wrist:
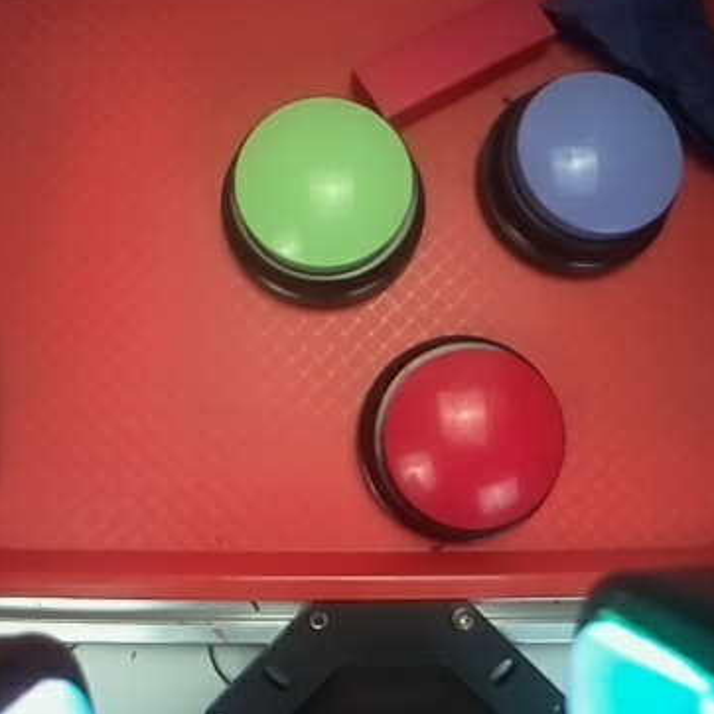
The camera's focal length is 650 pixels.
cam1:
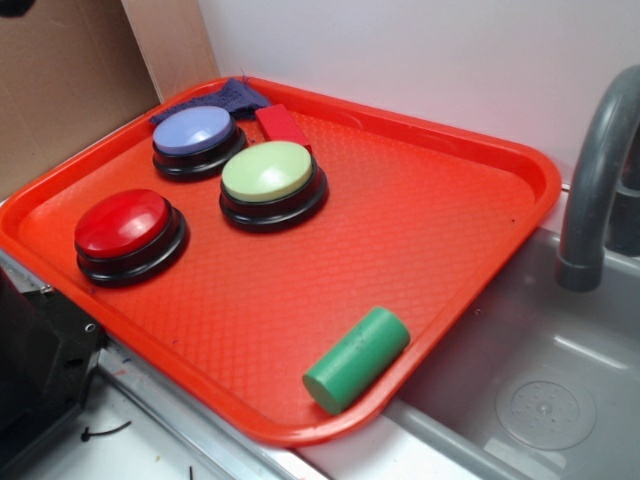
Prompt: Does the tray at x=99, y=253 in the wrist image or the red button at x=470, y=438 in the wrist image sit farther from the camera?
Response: the tray

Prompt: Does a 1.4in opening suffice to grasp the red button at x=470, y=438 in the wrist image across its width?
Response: no

